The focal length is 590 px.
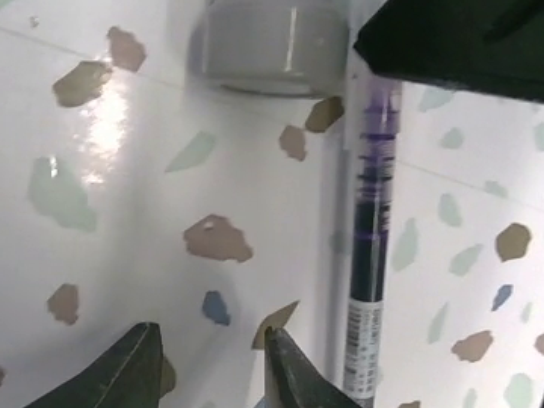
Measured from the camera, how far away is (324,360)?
181 mm

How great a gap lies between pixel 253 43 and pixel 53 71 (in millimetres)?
44

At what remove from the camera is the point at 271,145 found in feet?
0.524

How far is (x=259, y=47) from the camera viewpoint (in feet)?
0.400

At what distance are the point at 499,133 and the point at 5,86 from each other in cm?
15.7

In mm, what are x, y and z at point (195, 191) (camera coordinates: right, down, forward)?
(-20, -3, 150)

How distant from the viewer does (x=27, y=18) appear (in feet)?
0.407

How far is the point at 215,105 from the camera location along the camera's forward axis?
149 mm

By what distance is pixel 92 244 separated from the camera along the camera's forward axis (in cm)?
13.8

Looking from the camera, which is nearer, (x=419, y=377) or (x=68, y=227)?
(x=68, y=227)

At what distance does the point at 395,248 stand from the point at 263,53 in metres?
0.090

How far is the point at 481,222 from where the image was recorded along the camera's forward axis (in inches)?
8.21

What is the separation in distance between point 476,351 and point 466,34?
0.136 metres

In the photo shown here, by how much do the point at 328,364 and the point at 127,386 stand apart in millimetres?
91

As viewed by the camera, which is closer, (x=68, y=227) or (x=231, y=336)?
(x=68, y=227)

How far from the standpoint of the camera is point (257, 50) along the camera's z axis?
12.2 cm

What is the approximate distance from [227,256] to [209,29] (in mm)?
59

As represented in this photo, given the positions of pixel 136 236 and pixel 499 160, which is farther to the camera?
pixel 499 160

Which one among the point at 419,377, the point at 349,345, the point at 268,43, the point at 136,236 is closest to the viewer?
the point at 268,43

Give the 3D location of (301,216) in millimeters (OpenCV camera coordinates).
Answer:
(8, 4, 169)

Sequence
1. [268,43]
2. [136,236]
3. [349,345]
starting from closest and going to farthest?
[268,43] → [136,236] → [349,345]

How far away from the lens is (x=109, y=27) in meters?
0.133

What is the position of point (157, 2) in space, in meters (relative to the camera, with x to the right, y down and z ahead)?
(-0.027, -0.047, 0.138)
